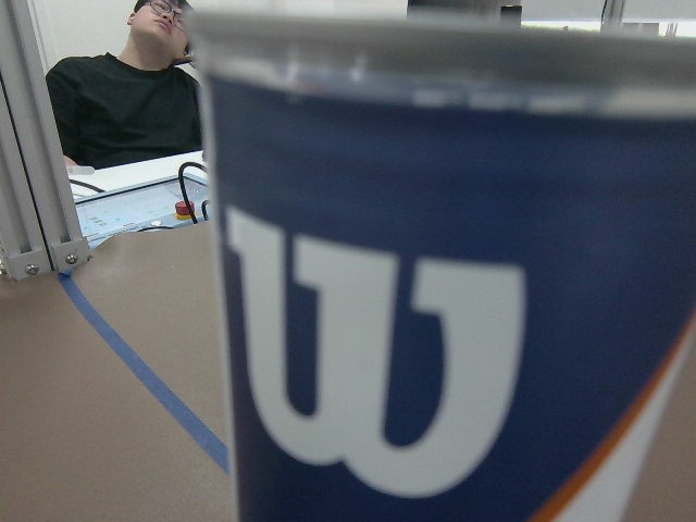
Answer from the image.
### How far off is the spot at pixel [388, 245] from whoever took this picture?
Looks like 13.2 cm.

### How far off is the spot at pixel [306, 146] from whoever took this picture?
About 14.0 cm.

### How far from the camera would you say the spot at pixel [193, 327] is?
Its depth is about 38.5 cm.

